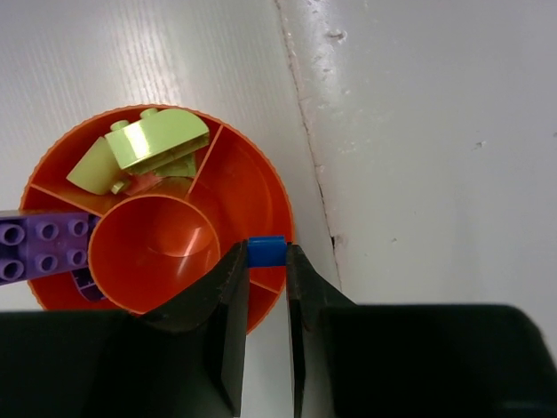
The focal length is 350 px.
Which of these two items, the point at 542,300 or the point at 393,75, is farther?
the point at 542,300

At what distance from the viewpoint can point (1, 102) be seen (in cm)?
25.0

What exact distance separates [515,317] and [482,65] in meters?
0.332

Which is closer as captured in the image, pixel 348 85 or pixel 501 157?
pixel 348 85

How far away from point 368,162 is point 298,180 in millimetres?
62

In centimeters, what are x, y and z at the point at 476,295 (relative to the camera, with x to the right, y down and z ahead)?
(19.4, 8.5, 33.4)

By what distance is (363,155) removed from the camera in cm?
29.3

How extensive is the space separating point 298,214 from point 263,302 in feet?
0.333

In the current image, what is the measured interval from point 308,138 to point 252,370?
0.213 metres

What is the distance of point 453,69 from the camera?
0.958 feet

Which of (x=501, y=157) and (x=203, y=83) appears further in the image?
(x=501, y=157)

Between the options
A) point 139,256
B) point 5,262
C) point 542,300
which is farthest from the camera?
point 542,300

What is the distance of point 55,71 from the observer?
25.2 centimetres

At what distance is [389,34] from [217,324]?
0.909 feet

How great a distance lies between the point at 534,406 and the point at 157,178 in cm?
23.2

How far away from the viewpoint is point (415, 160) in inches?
11.84

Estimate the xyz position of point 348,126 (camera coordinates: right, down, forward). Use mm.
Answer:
(58, -68, 288)

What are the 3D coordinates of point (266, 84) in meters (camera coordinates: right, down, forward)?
(-0.009, -0.098, 0.274)

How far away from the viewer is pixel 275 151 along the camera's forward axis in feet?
0.932

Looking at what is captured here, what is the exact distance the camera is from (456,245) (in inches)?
12.64

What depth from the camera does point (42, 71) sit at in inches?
9.86

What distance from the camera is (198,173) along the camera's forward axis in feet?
0.620

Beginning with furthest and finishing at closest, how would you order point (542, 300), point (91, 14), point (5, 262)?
point (542, 300) > point (91, 14) > point (5, 262)
